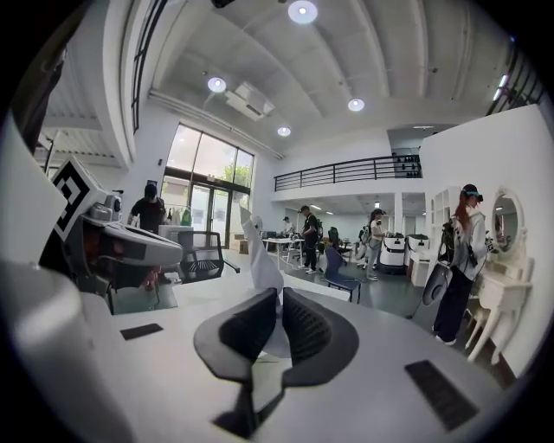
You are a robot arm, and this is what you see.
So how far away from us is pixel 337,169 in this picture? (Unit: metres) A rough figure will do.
Around 5.19 m.
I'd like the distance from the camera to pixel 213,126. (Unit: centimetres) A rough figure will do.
Around 456 cm.
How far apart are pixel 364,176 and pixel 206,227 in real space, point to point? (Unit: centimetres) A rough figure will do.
Around 676 cm.
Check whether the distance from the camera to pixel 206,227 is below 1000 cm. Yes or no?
Yes.
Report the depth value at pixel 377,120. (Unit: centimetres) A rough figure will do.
Around 393 cm.
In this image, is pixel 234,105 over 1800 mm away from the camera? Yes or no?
Yes.
